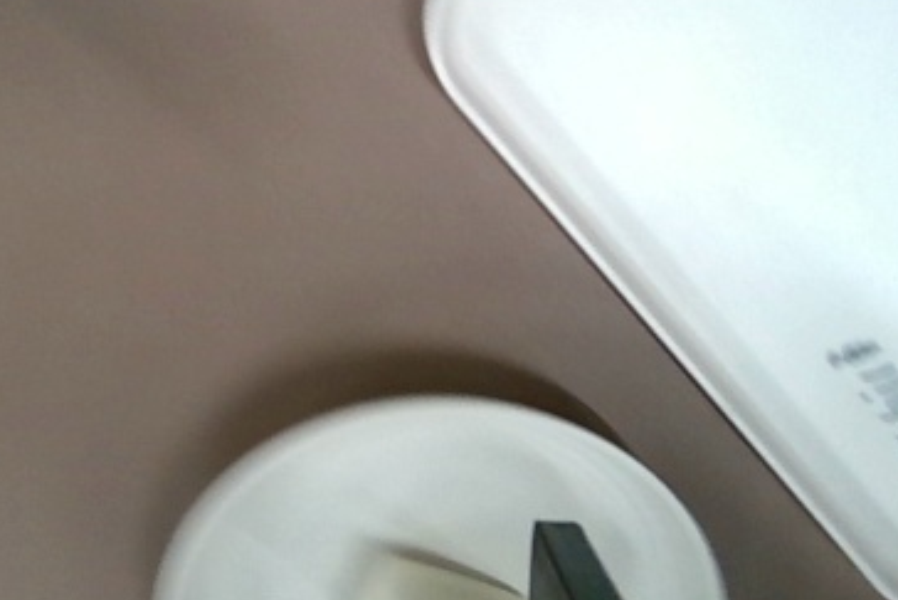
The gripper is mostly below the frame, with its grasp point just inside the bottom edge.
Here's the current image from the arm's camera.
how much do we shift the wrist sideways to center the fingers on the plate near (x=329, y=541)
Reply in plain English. Just about 17 millimeters right.
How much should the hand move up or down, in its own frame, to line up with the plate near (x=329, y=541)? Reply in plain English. Move the gripper 69 millimeters down.
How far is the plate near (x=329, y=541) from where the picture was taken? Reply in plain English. It's about 339 millimeters away.
